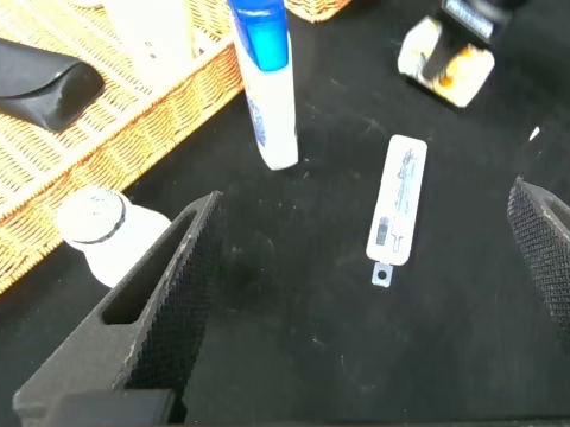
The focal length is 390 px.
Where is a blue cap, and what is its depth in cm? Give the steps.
Pixel: (260, 45)
Edge pixels: (238, 36), (286, 33)
Span in the image = sqrt((286 - 238)^2 + (36 - 33)^2) = 48 px
Real span: about 2.9 cm
Depth = focal length * real span / span in the image = 390 * 2.9 / 48 = 23.6 cm
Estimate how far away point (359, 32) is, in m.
0.444
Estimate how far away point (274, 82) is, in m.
0.254
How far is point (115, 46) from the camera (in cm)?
41.2
